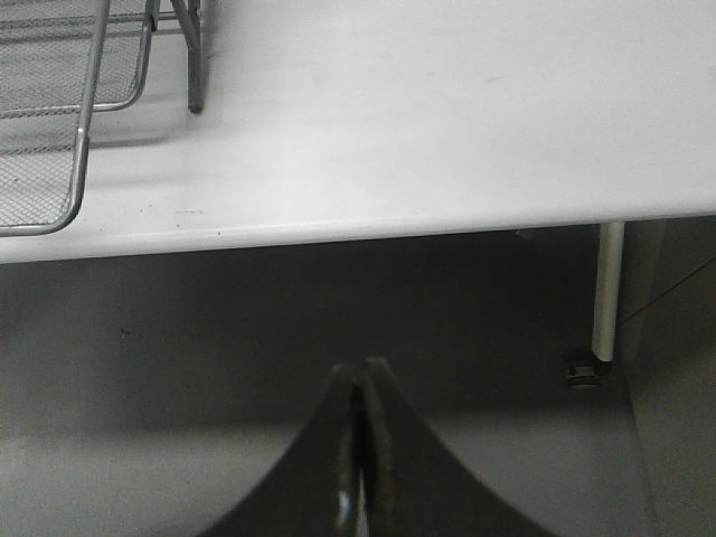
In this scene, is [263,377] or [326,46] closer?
[326,46]

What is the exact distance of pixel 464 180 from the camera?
418mm

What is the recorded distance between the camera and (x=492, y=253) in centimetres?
118.8

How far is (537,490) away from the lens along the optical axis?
1.010 meters

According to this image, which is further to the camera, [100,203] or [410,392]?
[410,392]

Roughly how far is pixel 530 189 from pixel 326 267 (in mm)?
812

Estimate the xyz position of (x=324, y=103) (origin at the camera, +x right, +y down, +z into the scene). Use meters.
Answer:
(-0.024, -0.125, 0.452)

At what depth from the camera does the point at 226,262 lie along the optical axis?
3.943 ft

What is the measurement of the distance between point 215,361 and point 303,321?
201mm

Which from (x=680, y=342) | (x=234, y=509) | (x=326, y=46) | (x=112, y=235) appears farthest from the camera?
(x=680, y=342)

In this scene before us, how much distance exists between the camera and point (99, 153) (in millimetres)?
444

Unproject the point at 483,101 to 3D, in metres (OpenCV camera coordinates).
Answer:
(0.104, -0.124, 0.445)

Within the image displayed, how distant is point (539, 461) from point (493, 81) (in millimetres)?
814

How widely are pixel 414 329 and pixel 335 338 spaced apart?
16.6 centimetres

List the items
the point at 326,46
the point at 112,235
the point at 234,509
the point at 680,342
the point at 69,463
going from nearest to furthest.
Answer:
the point at 234,509 → the point at 112,235 → the point at 326,46 → the point at 680,342 → the point at 69,463

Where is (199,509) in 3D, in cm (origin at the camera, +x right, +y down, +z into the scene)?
(-29.1, 47.8, 104.5)

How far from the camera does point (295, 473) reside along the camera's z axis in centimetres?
7.3

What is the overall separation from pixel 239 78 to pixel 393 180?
0.162 meters

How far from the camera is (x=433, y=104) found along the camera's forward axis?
44.6 centimetres

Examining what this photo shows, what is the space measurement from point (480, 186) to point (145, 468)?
0.956m

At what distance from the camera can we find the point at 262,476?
3.468ft

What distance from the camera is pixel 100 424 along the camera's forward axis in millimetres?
1123

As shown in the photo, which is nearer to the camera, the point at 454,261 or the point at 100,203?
the point at 100,203
